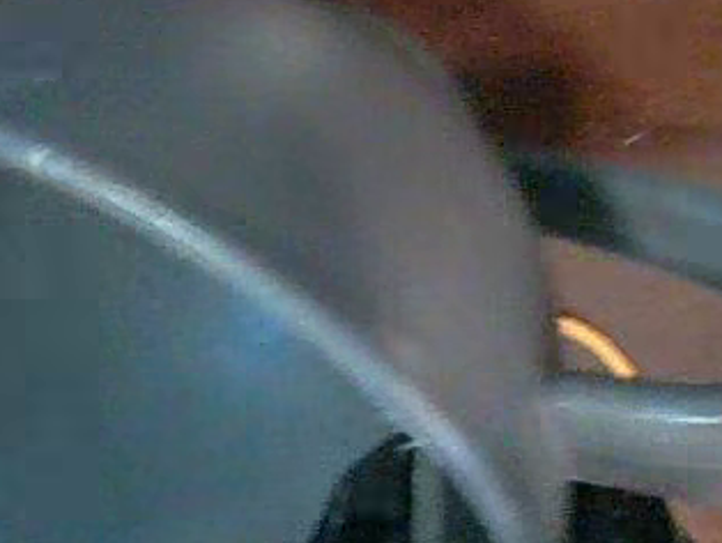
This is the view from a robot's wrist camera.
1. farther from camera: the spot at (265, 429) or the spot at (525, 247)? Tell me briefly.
the spot at (265, 429)
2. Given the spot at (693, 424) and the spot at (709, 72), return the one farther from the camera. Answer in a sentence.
The spot at (709, 72) is further.
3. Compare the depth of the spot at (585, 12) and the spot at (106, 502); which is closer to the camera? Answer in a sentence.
I'd say the spot at (585, 12).
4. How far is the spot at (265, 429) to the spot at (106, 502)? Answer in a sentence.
That's roughly 27 mm.
